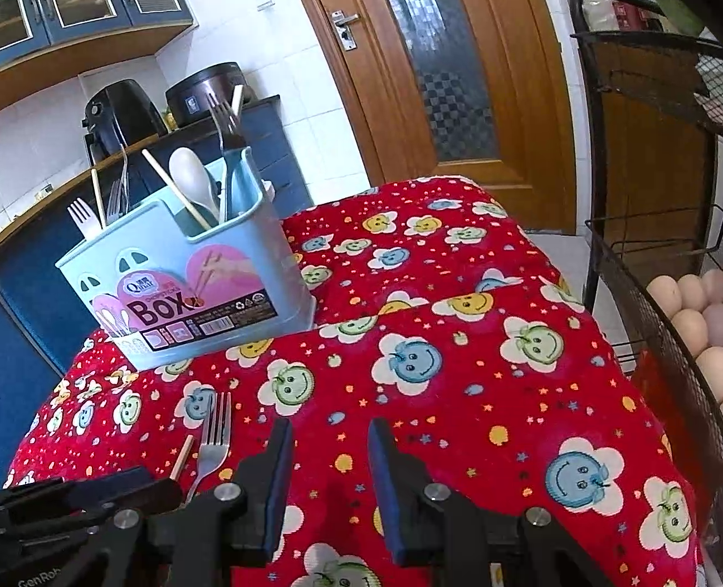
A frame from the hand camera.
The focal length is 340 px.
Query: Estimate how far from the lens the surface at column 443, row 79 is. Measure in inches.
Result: Maybe 42.1in.
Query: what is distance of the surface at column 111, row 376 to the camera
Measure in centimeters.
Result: About 29.1cm.
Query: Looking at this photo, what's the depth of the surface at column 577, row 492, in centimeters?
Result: I'd estimate 9.9cm.
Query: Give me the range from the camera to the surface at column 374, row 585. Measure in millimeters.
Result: 95mm, roughly.
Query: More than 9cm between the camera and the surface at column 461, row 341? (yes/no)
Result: Yes.
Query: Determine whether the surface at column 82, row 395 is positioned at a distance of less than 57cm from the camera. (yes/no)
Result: Yes.
